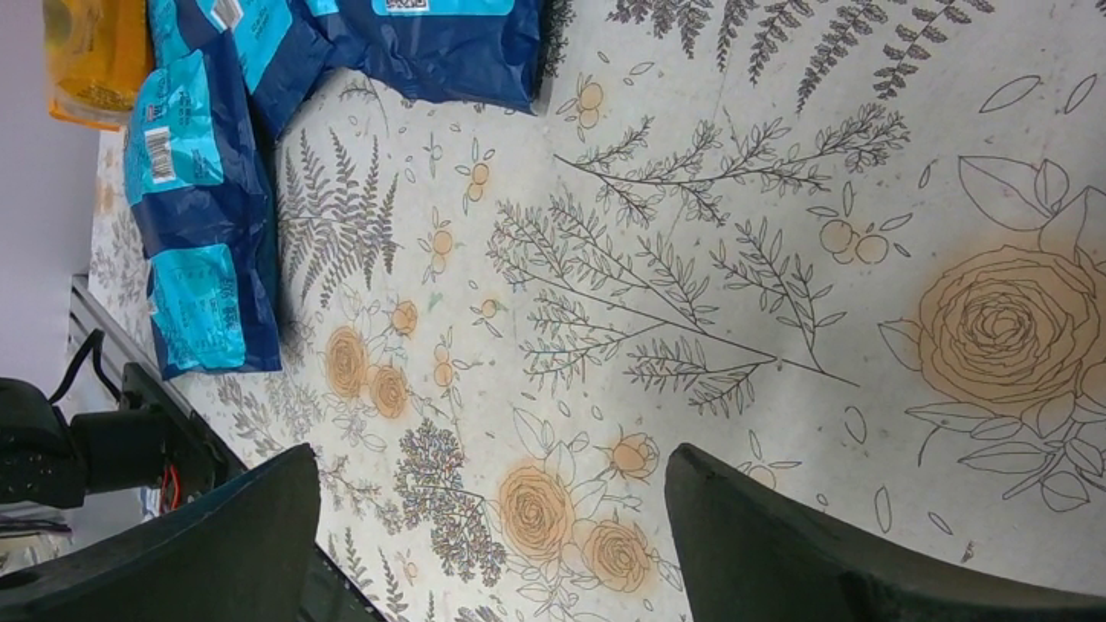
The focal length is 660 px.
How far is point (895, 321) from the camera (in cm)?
18.0
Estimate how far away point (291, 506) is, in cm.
12.7
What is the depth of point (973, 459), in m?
0.17
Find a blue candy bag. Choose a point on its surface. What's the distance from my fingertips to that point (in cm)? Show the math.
Where the fingertips would meet: pixel (491, 455), depth ≈ 14.9 cm
Blue candy bag: pixel (199, 190), depth ≈ 38.8 cm
Forward = object depth − fingertip depth = 38.8 − 14.9 = 23.9 cm
Right of the fingertips ≈ -17.4 cm
Down from the fingertips ≈ -12.7 cm
Total distance = √(forward² + right² + down²) = √(23.9² + (-17.4)² + (-12.7)²) = 32.2 cm
